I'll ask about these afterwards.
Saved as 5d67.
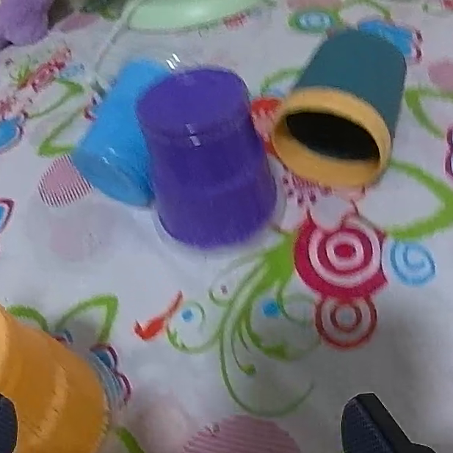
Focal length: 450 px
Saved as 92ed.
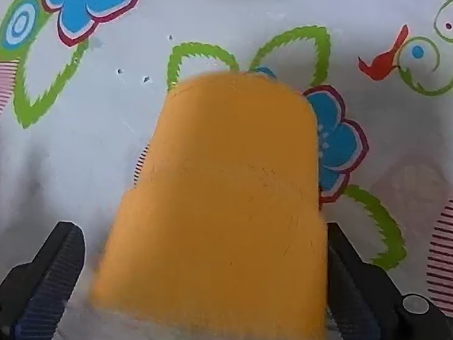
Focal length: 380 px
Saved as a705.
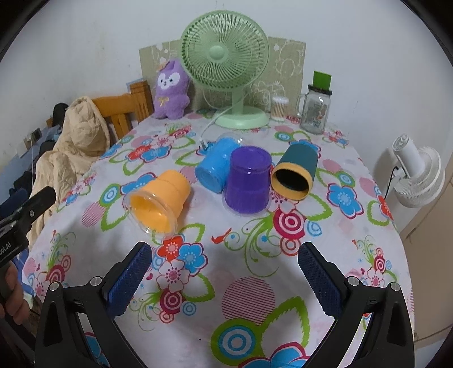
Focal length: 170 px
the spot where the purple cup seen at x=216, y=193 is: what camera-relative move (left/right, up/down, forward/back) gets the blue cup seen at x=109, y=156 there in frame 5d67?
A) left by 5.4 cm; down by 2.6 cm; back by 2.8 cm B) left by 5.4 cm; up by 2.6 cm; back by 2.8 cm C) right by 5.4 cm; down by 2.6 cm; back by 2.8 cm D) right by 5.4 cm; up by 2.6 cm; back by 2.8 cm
C

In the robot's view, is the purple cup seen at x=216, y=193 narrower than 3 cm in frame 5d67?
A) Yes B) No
B

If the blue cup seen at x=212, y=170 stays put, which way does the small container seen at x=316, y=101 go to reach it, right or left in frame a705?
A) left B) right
A

